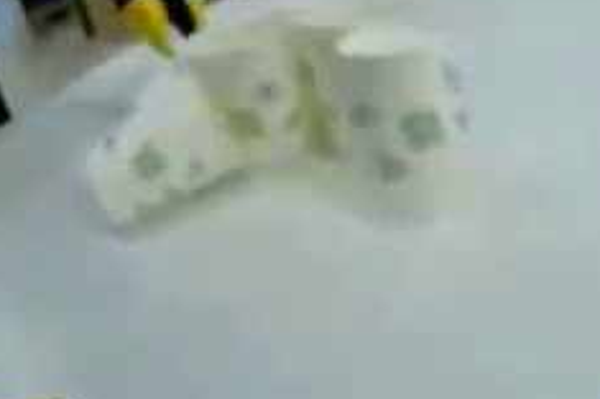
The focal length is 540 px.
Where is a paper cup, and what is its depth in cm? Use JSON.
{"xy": [399, 90], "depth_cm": 23.0}
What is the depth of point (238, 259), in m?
0.263
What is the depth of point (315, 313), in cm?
21.9
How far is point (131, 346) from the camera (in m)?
0.224
